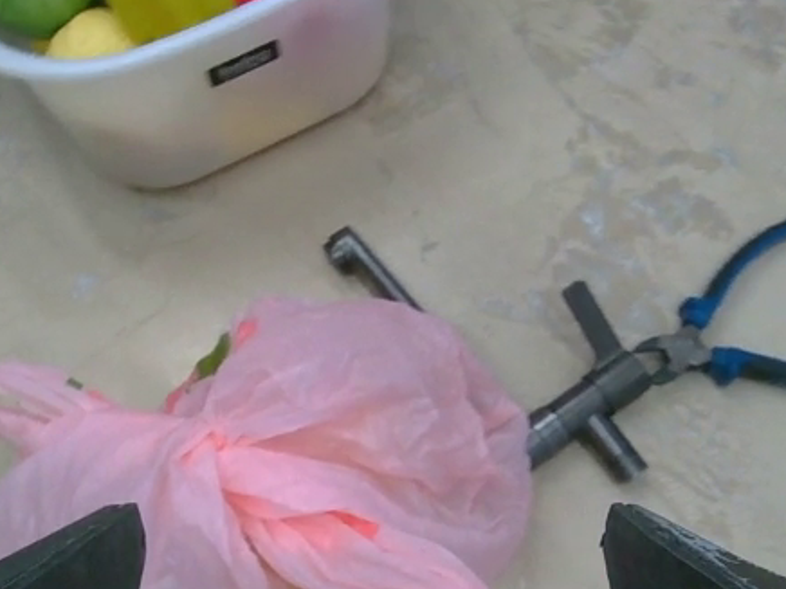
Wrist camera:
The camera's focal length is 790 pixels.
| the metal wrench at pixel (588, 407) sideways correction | 0.118 meters right |
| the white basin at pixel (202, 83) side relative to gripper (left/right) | Left |
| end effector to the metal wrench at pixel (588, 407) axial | 0.214 meters |
